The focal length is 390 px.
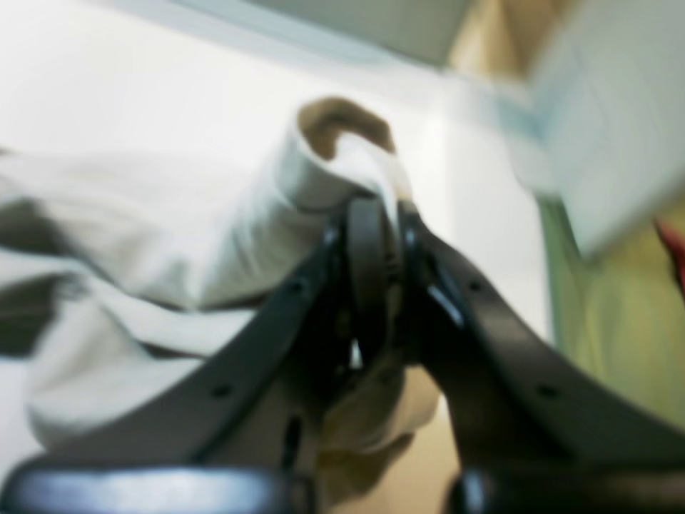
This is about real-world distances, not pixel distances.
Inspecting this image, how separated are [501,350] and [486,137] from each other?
1.753ft

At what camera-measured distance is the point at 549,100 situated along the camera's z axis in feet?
1.800

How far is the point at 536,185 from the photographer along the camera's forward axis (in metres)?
0.487

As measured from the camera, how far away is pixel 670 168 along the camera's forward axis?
0.329 metres

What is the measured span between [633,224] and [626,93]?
152mm

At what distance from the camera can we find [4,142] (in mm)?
377

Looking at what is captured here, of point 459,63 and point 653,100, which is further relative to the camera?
point 459,63

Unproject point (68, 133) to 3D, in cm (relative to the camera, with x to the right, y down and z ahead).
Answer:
(-25.3, -11.5, 39.6)

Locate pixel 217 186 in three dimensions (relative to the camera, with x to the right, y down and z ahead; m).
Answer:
(-0.107, -0.061, 0.356)

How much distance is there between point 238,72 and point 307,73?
8.8cm

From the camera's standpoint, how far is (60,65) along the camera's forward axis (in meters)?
0.446

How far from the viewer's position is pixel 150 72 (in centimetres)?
46.7

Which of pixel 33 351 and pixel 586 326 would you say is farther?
pixel 586 326

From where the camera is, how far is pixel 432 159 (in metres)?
0.478

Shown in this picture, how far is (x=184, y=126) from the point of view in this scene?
0.428 meters

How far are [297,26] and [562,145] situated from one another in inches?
16.53

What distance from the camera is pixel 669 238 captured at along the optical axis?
451 millimetres

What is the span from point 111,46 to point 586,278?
0.597 meters

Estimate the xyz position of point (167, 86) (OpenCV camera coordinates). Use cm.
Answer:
(-19.2, -19.0, 46.0)

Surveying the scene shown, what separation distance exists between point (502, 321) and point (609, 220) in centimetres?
41.0

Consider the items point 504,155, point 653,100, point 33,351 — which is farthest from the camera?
point 504,155

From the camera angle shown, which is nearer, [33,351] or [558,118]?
[33,351]

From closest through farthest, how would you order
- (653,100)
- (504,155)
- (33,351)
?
(33,351) < (653,100) < (504,155)
